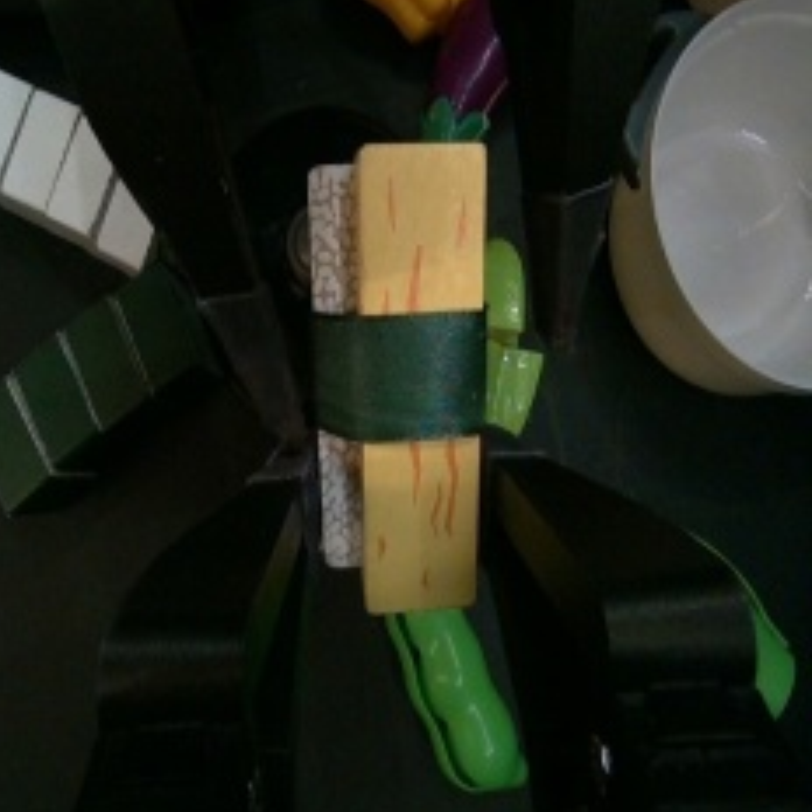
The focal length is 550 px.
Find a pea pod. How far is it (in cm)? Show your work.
Location: (453, 691)
Endpoints: (422, 715), (493, 684)
Span in pixels = sqrt((493 - 422)**2 + (715 - 684)**2) = 77 px
Actual span ~ 2.8 cm
Depth = focal length * actual span / span in pixels = 550 * 2.8 / 77 = 20.0 cm
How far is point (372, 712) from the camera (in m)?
0.227
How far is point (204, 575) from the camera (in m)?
0.082
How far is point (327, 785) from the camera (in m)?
0.223
